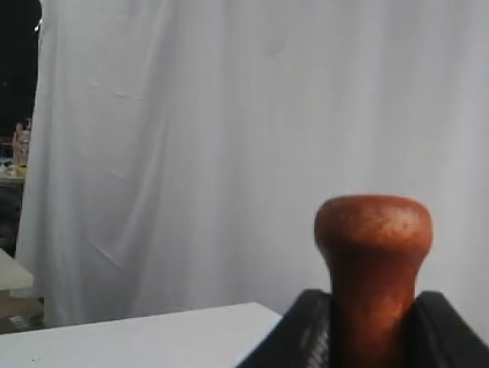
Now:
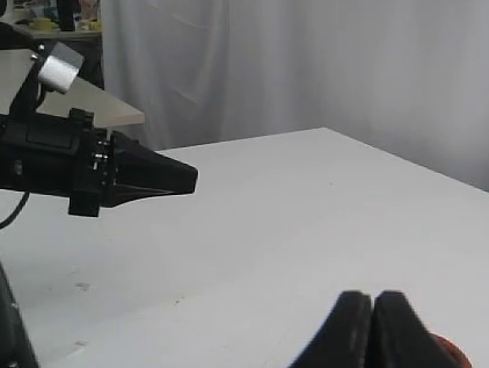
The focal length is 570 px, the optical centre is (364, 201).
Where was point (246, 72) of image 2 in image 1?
[174, 233]
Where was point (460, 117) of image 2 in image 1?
hidden
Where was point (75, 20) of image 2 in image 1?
[3, 165]
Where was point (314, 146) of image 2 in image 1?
[240, 332]
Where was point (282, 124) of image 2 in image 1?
[208, 296]
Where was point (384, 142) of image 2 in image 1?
hidden
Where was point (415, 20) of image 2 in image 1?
[371, 188]
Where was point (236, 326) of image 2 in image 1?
out of view
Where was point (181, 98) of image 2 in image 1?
[98, 256]
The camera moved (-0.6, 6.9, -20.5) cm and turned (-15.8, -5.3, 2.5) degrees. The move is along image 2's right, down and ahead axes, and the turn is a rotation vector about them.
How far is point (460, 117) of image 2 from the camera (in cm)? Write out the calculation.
Same point in image 1: hidden, so can't triangulate
Estimated depth ≈ 108.2 cm
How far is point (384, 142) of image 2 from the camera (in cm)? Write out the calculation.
Same point in image 1: hidden, so can't triangulate
Estimated depth ≈ 126.6 cm
